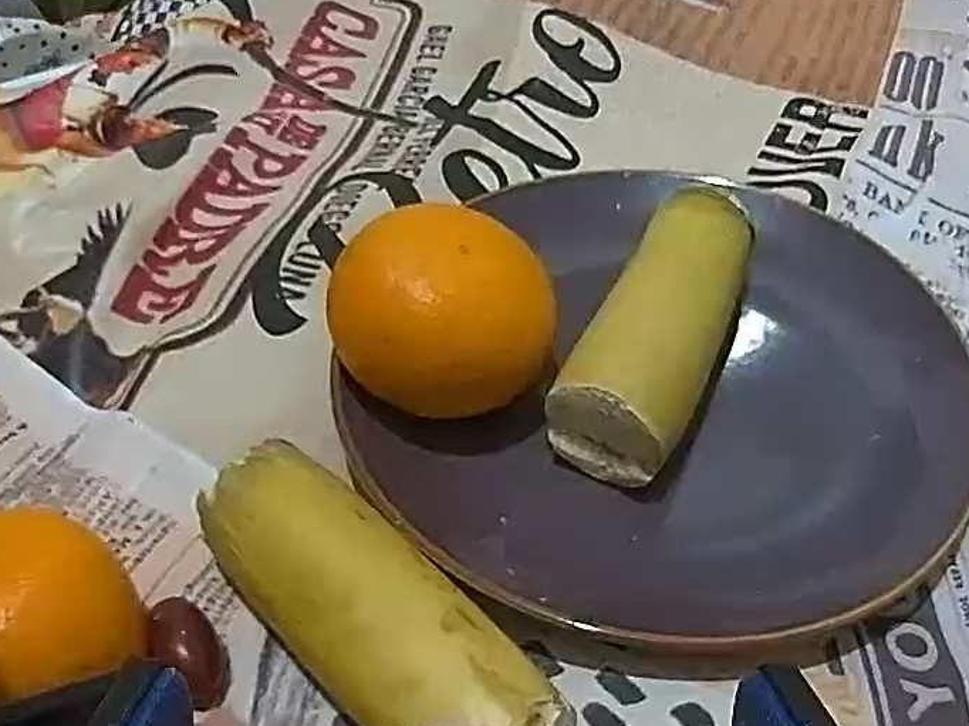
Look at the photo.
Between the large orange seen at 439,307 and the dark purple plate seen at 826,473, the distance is 11.7 centimetres.
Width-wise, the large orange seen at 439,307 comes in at 6.1 centimetres.
